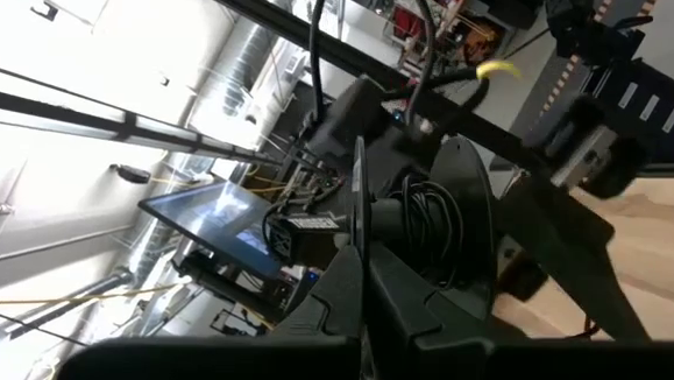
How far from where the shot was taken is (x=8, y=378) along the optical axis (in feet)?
10.377

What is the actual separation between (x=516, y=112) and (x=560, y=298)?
9.658 feet

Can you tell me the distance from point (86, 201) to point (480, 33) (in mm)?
4588

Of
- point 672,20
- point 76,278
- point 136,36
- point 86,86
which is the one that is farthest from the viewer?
point 76,278

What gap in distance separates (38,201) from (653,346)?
3736mm

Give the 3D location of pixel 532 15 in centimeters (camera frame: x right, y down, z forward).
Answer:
(198.0, -176.4, 385.0)

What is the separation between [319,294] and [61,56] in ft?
10.287

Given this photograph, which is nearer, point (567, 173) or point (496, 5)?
point (567, 173)

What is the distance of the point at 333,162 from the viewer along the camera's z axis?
0.863 feet

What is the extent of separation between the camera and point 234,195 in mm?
1487

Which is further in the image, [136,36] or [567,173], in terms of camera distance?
[136,36]

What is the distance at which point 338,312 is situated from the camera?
0.210 feet

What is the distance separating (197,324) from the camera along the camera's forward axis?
4.838 metres

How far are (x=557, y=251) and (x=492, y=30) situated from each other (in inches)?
195.66

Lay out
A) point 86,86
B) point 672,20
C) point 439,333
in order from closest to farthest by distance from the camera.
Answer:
point 439,333 → point 672,20 → point 86,86

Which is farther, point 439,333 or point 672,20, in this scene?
point 672,20

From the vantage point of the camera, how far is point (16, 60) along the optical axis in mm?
2174

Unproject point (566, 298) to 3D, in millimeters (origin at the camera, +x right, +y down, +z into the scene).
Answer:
(313, 149, 515)

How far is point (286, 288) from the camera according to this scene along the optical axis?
1.074 m

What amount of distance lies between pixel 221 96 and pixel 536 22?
341.5 cm

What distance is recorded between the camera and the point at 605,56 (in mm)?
679

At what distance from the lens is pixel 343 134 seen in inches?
9.85

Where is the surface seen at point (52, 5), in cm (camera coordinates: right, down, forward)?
(-171.6, -111.4, 223.6)
